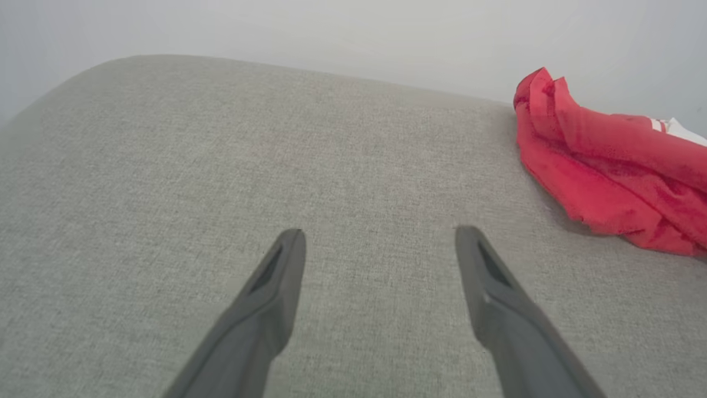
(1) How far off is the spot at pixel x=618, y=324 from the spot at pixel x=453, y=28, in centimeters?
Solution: 45.3
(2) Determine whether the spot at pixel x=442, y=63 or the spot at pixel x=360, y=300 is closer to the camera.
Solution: spot at pixel x=360, y=300
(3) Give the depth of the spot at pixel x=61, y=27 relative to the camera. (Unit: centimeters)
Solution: 59.6
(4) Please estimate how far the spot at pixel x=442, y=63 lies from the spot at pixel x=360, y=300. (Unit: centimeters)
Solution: 45.8
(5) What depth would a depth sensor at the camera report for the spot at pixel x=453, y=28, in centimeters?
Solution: 52.0
